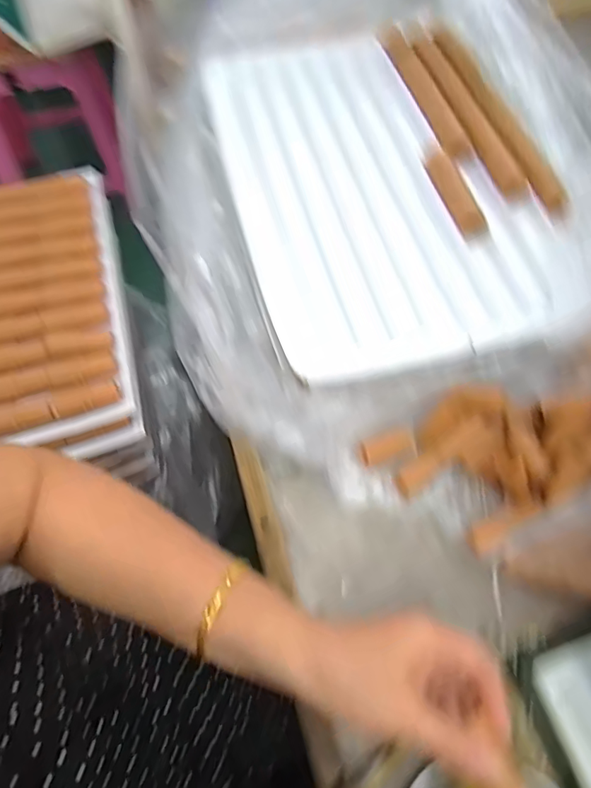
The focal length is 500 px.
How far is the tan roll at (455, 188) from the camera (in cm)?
49.4
